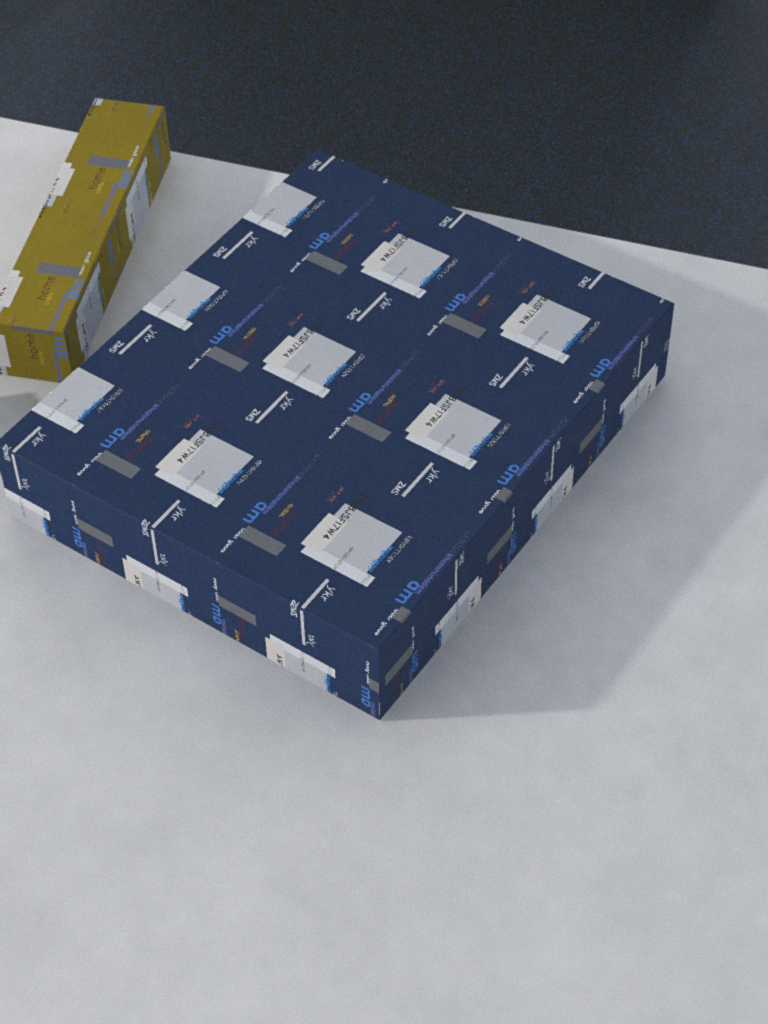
| distance camera to the point at (432,697) | 92 cm. |
| farther object (the point at (498,205) | the box at pixel (339,424)) | The point at (498,205). |
| depth to the point at (211,527) | 92 cm. |
| sensor-to-point at (490,268) distance | 104 cm. |
